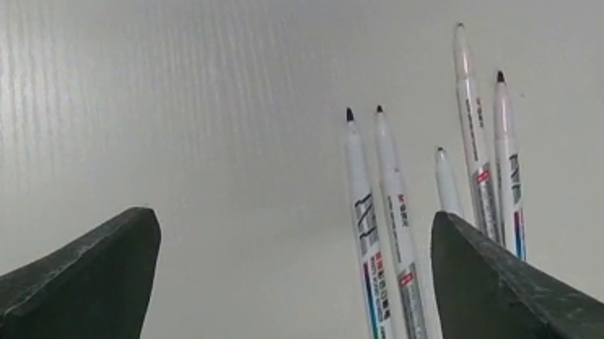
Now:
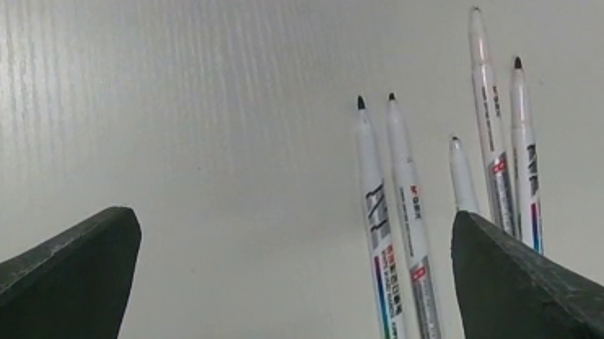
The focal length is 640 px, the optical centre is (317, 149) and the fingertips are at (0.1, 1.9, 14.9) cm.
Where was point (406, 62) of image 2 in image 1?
[394, 76]
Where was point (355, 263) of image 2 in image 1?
[345, 269]
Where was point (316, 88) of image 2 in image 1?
[307, 100]
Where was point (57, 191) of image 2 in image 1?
[57, 201]
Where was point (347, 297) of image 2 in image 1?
[337, 302]
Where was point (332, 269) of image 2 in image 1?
[323, 276]
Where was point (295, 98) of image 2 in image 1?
[287, 110]
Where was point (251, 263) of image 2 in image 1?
[246, 269]
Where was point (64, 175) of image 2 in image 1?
[63, 185]
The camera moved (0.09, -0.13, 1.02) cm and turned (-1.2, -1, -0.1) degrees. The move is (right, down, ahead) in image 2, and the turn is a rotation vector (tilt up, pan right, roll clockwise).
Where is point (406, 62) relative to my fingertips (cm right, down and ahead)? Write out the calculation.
Same point in image 1: (394, 76)
Lens distortion: small
With the camera's turn undone = (394, 76) rotated by (1.2, 1, 0.1) degrees = (406, 62)
Parallax in x = 406 − 406 = 0 px, too small to triangulate
Depth ≈ 29.9 cm
Right of the camera = (x − centre x) × depth / focal length = (406 − 317) × 29.9 / 640 = 4.2 cm
Down from the camera = (y − centre y) × depth / focal length = (62 − 149) × 29.9 / 640 = -4.1 cm
Offset = (right, down, depth) − fingertips = (4.2, -4.1, 29.9) − (0.1, 1.9, 14.9) = (4.1, -6.0, 15.0) cm
Is that point where the fingertips would close? no
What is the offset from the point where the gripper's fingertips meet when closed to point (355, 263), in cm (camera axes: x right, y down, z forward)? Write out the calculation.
Same point in image 1: (345, 269)
Lens distortion: small
With the camera's turn undone = (345, 269) rotated by (1.2, 1, 0.1) degrees = (356, 255)
Parallax in y = 255 − 263 = -8 px, too small to triangulate
Depth ≈ 27.9 cm
Right of the camera = (x − centre x) × depth / focal length = (355 − 317) × 27.9 / 640 = 1.7 cm
Down from the camera = (y − centre y) × depth / focal length = (263 − 149) × 27.9 / 640 = 5.0 cm
Offset = (right, down, depth) − fingertips = (1.7, 5.0, 27.9) − (0.1, 1.9, 14.9) = (1.6, 3.1, 13.0) cm
Is that point where the fingertips would close? no
